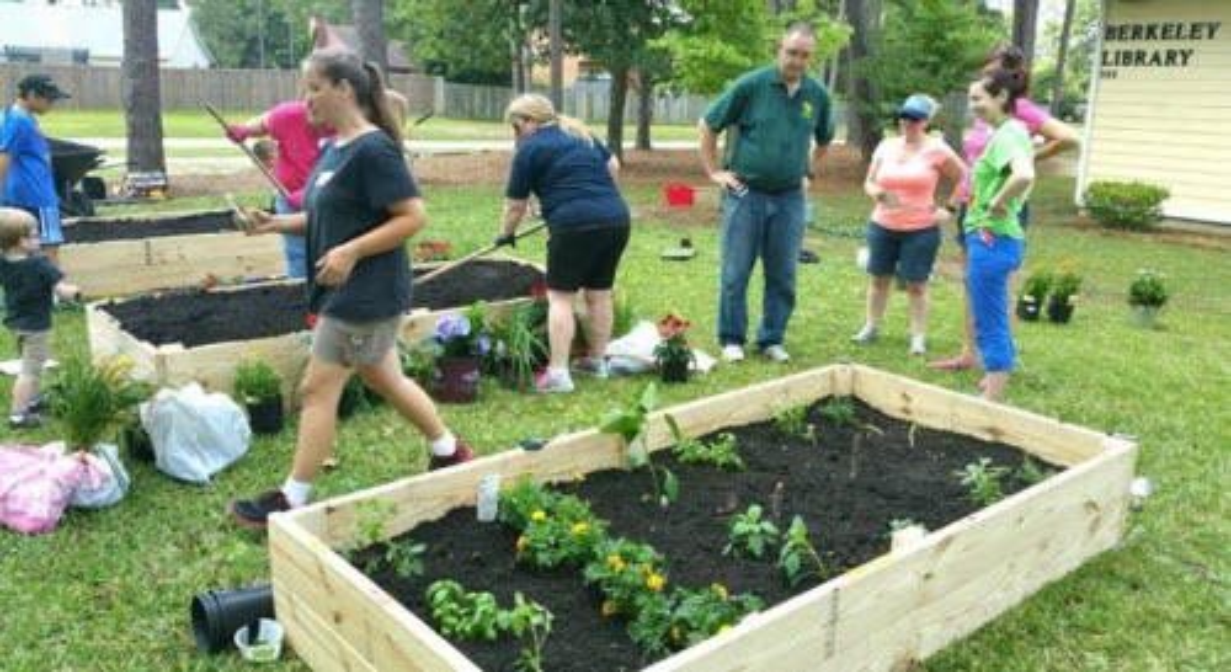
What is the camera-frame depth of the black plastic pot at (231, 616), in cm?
287.9
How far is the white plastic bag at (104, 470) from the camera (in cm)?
374.0
